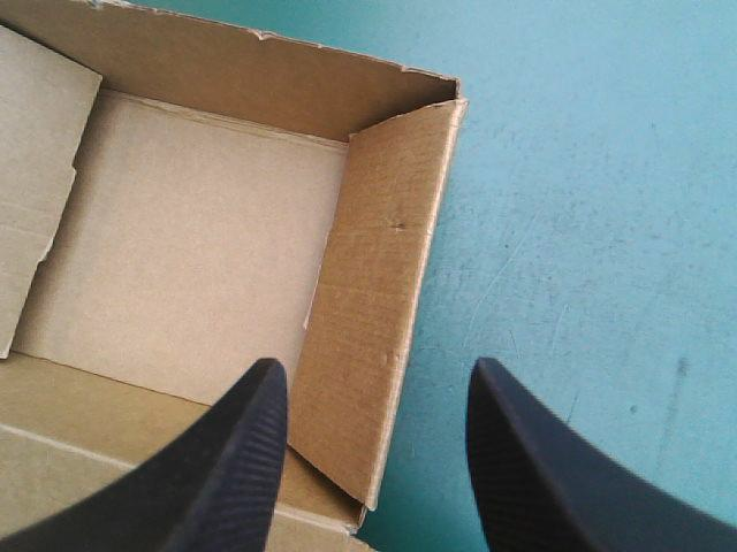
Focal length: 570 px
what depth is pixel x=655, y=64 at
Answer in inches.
13.9 inches

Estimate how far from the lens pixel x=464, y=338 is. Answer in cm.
33.8 centimetres

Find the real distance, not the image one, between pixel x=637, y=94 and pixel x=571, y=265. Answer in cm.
11.4 centimetres

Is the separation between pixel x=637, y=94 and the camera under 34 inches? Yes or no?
yes

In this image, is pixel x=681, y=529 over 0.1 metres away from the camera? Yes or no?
no

